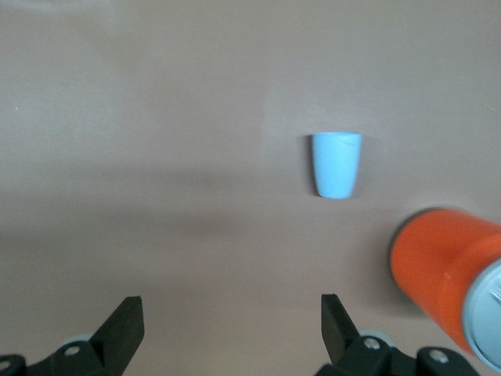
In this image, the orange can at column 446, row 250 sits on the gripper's right.
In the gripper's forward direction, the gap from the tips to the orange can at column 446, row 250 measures 0.246 m.
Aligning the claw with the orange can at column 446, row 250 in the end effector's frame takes 0.283 m to the right and 0.054 m down.
